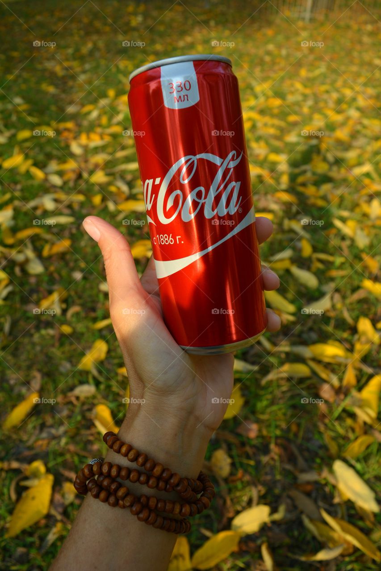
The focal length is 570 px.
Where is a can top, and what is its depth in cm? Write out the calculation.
Location: (178, 60)
Edges: (129, 75), (230, 59)
Apparent size = sqrt((230 - 129)^2 + (75 - 59)^2) = 102 px
True size: about 5.0 cm
Distance = focal length * true size / apparent size = 570 * 5.0 / 102 = 27.9 cm
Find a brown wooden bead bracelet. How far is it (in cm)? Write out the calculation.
Location: (157, 479)
Edges: (81, 468), (207, 507)
Apparent size = sqrt((207 - 81)^2 + (507 - 468)^2) = 132 px
True size: about 6.5 cm
Distance = focal length * true size / apparent size = 570 * 6.5 / 132 = 28.1 cm
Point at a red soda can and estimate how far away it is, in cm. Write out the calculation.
Location: (199, 201)
Edges: (178, 57), (222, 352)
Apparent size = sqrt((222 - 178)^2 + (352 - 57)^2) = 298 px
True size: about 15.1 cm
Distance = focal length * true size / apparent size = 570 * 15.1 / 298 = 28.9 cm
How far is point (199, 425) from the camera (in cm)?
31.7
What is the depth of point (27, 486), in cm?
36.5
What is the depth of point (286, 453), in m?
0.377
